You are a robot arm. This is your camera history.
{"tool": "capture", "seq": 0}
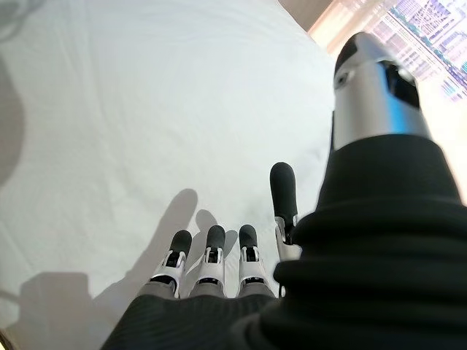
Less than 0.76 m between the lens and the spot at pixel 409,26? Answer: No
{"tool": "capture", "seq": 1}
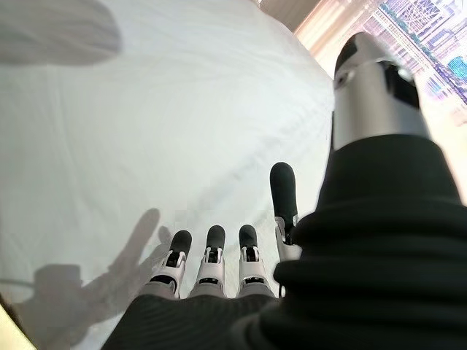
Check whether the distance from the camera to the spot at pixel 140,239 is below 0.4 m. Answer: Yes
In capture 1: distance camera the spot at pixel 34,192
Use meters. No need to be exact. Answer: About 0.2 m from the camera.
